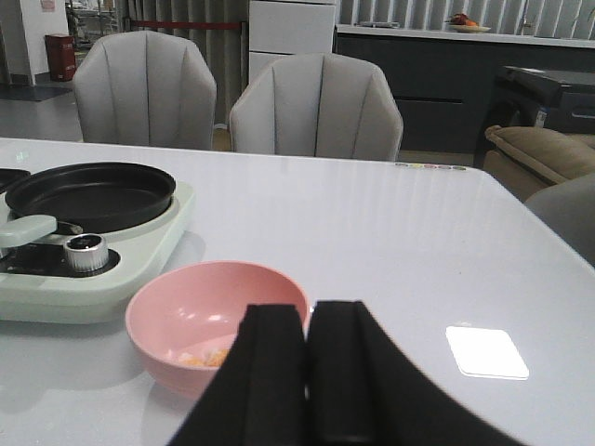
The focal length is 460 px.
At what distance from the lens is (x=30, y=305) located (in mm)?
356

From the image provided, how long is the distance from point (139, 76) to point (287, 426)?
5.946ft

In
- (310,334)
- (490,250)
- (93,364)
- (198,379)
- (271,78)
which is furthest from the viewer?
(271,78)

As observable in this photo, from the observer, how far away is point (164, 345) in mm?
353

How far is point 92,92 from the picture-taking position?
1606mm

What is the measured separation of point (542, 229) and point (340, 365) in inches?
25.84

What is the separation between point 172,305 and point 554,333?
1.153ft

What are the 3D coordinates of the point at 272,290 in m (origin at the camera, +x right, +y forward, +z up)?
(-0.019, 0.386, -0.066)

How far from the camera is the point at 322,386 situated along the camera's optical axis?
86 mm

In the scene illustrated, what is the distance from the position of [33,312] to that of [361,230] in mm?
390

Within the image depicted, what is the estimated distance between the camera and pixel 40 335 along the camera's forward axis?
0.385 metres

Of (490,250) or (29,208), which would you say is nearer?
(29,208)

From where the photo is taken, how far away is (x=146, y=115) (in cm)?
174.7

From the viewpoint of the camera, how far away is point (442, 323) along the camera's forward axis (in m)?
0.436

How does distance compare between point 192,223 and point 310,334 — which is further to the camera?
point 192,223

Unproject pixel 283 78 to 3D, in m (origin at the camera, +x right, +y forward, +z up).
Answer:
(-0.034, 1.313, 0.383)

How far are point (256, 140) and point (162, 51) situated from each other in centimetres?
68.5

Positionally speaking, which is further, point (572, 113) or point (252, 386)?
point (572, 113)

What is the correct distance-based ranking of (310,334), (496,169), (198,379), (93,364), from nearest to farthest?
(310,334), (198,379), (93,364), (496,169)

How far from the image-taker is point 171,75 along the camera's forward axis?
1.705 meters

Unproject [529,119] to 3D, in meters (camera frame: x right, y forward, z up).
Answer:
(0.898, 1.769, 0.356)

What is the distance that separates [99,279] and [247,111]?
38.04 inches

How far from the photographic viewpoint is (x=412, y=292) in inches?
18.97
